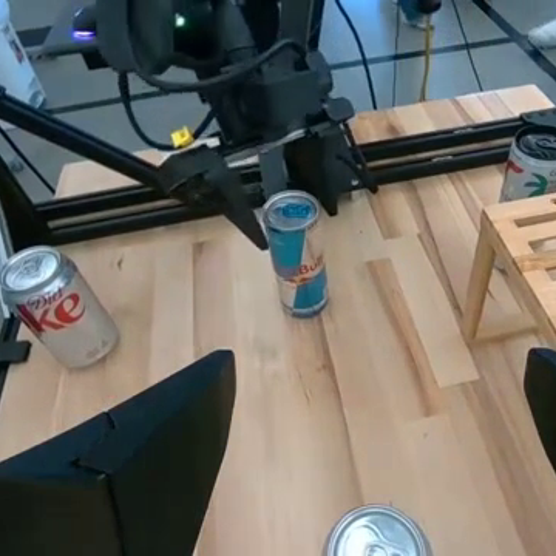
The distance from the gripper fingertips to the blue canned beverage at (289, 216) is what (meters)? 0.352 m
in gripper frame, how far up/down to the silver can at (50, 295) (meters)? 0.111 m down
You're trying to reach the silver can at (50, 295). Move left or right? Left
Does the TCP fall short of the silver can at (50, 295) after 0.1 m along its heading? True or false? True
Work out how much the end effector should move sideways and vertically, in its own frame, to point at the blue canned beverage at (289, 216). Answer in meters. 0.056 m left / 0.048 m down
